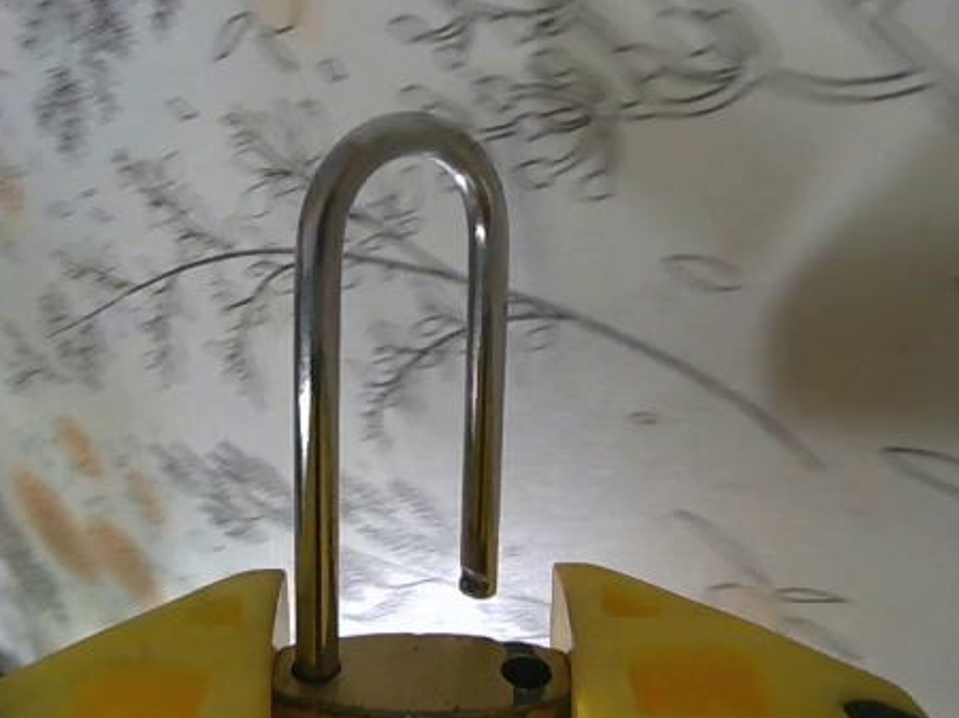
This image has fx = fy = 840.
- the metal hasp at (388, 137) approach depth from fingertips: 0.3 in
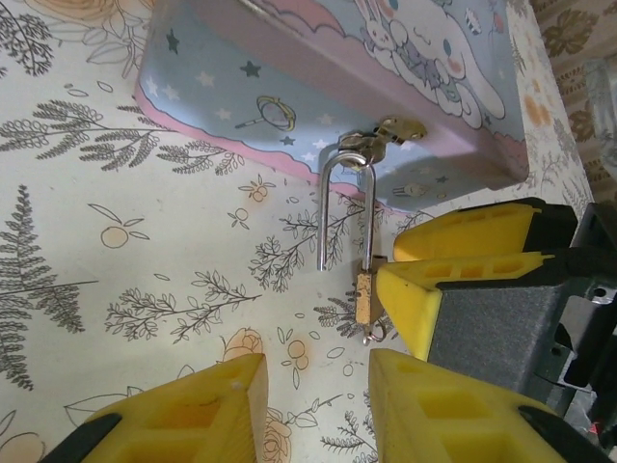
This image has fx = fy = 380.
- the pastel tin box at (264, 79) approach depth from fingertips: 2.6 in
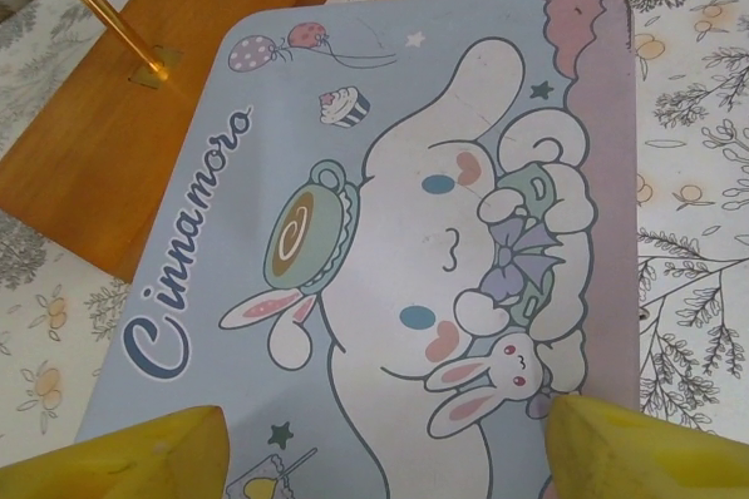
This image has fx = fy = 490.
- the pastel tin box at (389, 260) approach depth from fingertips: 1.4 in
